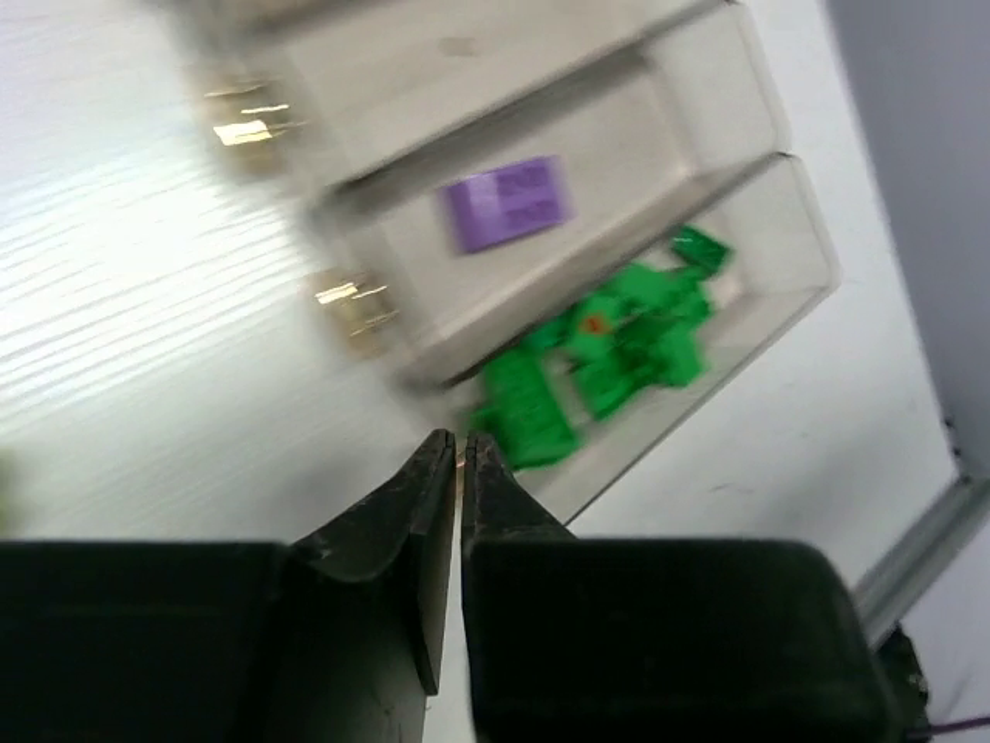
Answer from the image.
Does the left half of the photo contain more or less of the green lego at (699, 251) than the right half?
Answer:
Less
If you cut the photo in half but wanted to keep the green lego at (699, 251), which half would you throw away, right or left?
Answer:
Left
